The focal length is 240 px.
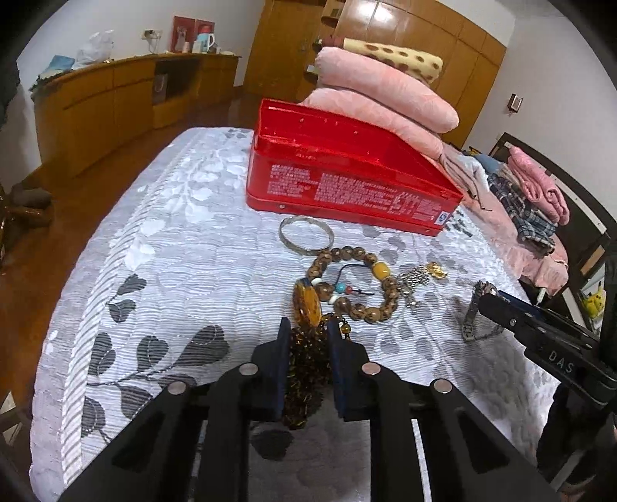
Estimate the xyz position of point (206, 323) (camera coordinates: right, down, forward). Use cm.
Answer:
(-6.0, 3.6, 12.7)

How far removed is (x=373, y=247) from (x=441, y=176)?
0.550ft

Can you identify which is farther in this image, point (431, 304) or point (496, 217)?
point (496, 217)

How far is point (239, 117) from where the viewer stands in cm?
185.5

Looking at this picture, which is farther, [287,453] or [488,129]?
[488,129]

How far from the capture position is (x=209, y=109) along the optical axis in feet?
6.160

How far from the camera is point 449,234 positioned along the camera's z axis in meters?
0.296

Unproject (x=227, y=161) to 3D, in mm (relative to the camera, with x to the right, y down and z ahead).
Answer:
(-100, -124, 260)

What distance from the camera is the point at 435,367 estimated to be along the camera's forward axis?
0.146 metres

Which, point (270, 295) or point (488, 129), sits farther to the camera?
point (488, 129)

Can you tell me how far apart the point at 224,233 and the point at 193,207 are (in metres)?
0.046

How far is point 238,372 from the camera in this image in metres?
0.071

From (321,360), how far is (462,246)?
28.4 centimetres

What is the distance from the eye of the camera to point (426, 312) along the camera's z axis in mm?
182

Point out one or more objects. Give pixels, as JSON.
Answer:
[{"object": "silver bangle", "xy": [305, 234]}, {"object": "wooden bead bracelet", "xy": [356, 284]}, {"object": "amber bead necklace", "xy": [307, 363]}]

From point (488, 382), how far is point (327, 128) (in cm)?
42.0

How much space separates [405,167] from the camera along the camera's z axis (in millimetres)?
351

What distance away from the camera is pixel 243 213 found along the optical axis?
203 mm
